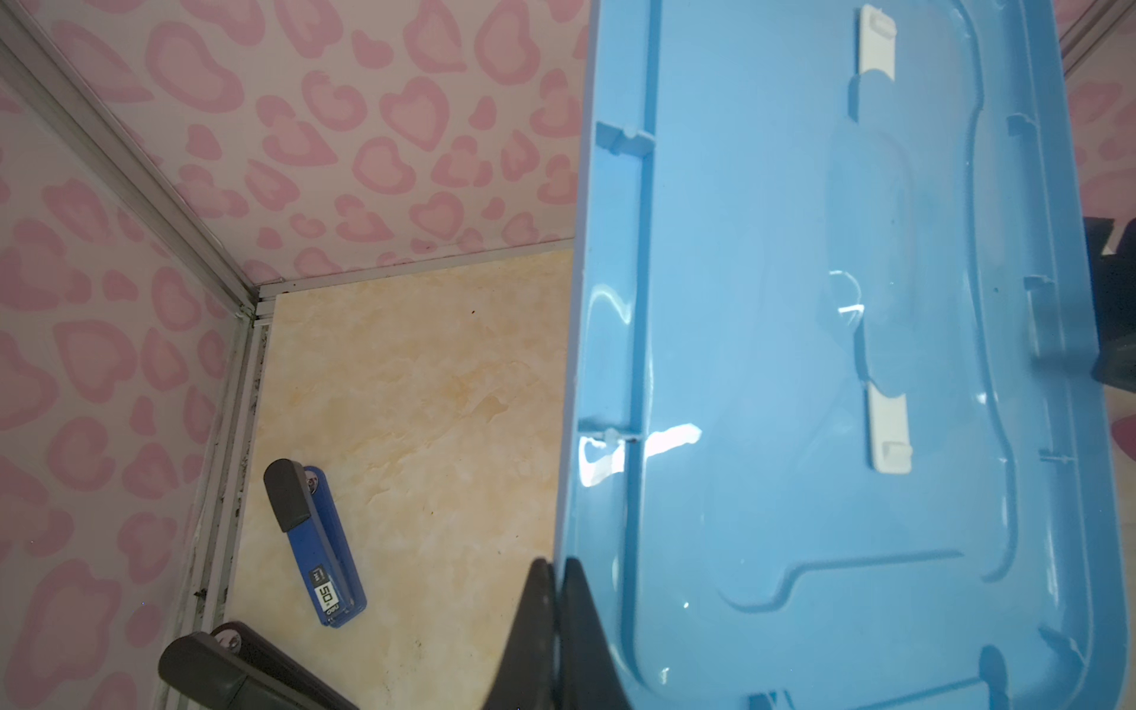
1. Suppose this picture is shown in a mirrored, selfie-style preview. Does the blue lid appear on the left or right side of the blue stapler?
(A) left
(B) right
A
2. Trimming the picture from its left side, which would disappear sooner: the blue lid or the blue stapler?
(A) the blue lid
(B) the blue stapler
B
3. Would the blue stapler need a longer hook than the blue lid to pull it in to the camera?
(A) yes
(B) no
A
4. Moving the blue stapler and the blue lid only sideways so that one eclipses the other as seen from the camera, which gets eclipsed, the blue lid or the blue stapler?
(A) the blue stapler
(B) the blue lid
A
